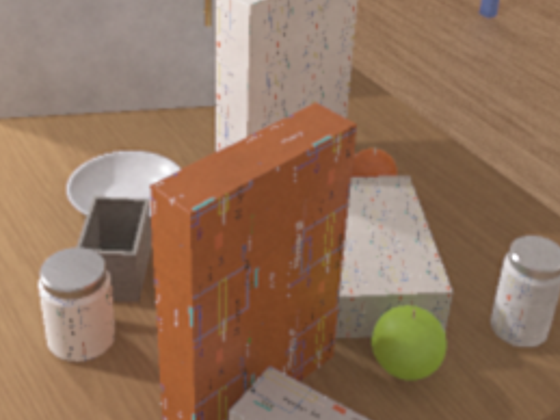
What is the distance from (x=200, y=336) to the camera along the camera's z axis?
78.1cm

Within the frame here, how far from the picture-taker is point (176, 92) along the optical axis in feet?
4.457

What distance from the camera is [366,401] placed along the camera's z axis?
3.088 feet

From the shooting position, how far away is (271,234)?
786 millimetres

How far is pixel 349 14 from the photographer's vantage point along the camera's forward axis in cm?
113.6

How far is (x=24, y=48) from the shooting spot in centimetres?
127.1

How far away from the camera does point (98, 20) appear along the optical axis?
49.74 inches

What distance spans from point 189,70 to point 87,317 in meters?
0.528

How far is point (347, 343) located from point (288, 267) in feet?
0.679

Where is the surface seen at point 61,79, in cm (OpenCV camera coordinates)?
(-32.6, -19.5, 131.1)

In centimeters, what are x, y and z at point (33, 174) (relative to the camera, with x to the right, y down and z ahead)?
(-34.3, -4.9, 122.9)

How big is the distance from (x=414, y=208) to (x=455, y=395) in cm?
24.1

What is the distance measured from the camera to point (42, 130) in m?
1.316

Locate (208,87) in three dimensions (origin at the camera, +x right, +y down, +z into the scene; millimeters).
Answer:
(-110, -188, 1364)

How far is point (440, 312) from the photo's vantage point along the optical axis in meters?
1.000
